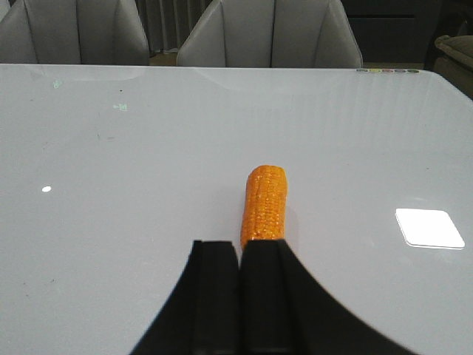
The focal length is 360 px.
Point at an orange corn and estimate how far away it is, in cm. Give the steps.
Location: (265, 203)
Edges: (244, 207), (285, 209)
Apparent size = √((285 - 244)² + (209 - 207)²) = 41 px
Physical size ≈ 3.9 cm
Distance from the camera = focal length × physical size / apparent size = 360 × 3.9 / 41 = 34.2 cm
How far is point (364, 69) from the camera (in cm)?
84.6
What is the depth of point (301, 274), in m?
0.092
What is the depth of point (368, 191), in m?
0.429
